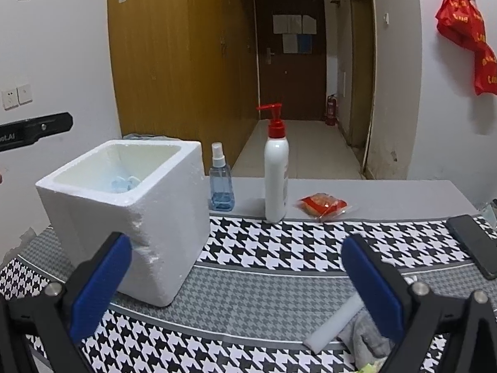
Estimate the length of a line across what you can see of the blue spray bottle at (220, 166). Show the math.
Physical size: about 13.3 cm
Opposite edges: (219, 142), (223, 211)
Size in the image = sqrt((223 - 219)^2 + (211 - 142)^2) = 69 px
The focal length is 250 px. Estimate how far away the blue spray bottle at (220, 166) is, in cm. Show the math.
Distance from the camera = focal length * physical size / size in the image = 250 * 13.3 / 69 = 48.2 cm
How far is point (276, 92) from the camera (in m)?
3.80
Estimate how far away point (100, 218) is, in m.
0.23
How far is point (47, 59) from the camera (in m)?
0.96
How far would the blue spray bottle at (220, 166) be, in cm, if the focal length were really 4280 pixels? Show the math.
Distance from the camera = focal length * physical size / size in the image = 4280 * 13.3 / 69 = 825.0 cm
